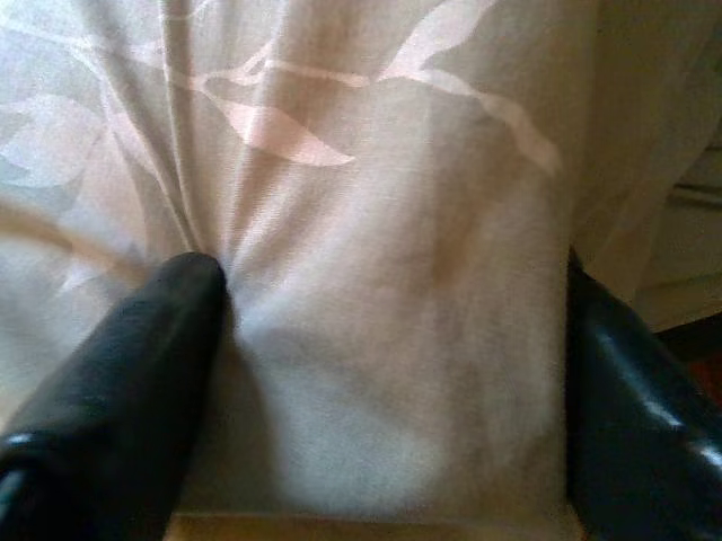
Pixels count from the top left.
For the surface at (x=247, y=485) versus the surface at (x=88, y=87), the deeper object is the surface at (x=88, y=87).
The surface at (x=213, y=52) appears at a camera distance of 3.6 inches.
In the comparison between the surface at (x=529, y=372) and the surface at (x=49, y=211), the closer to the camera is the surface at (x=529, y=372).
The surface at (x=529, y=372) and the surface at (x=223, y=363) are 2.0 inches apart.
